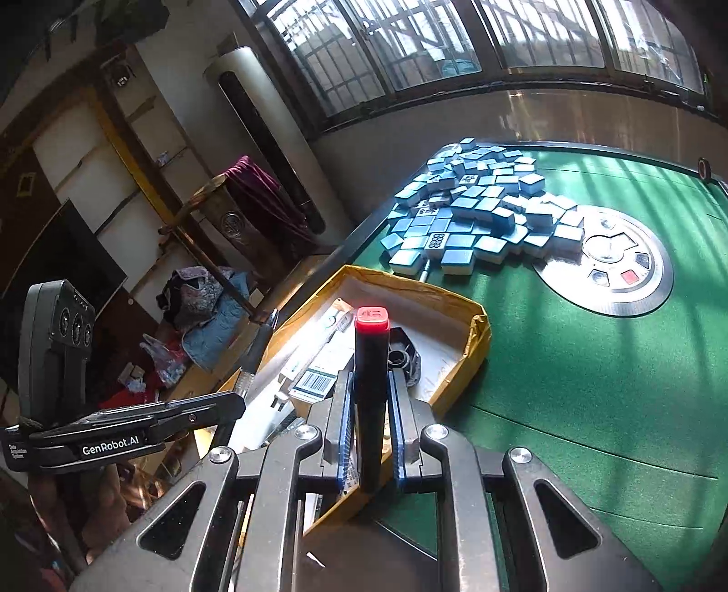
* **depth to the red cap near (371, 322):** 10.0 centimeters
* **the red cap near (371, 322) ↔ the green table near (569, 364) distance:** 23.1 centimeters
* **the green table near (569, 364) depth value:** 21.4 centimeters
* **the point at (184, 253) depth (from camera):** 153.3 centimeters
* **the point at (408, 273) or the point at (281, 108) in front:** The point at (408, 273)
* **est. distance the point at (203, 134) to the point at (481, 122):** 160.8 centimeters
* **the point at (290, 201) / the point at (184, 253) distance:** 95.0 centimeters
